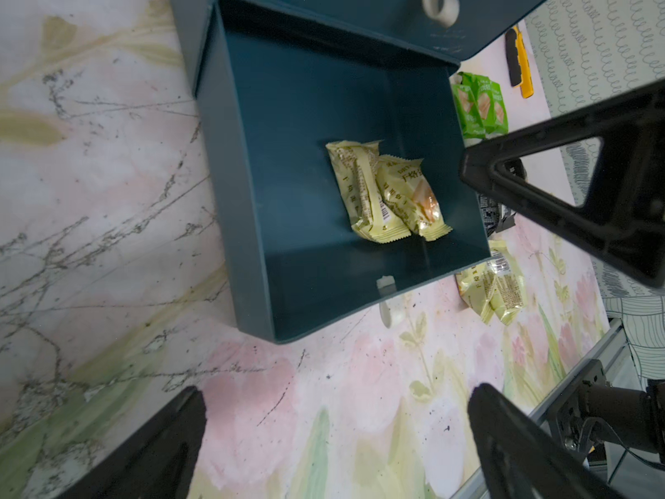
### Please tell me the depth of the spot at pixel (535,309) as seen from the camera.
approx. 0.370 meters

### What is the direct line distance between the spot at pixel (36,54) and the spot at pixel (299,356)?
approx. 0.201 meters

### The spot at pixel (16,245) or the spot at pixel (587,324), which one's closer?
the spot at pixel (16,245)

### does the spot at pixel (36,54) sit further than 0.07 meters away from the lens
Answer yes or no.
yes

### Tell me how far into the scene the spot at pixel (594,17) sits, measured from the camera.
approx. 0.552 meters

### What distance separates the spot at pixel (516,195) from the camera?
approx. 0.126 meters

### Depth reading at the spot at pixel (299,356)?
approx. 0.182 meters

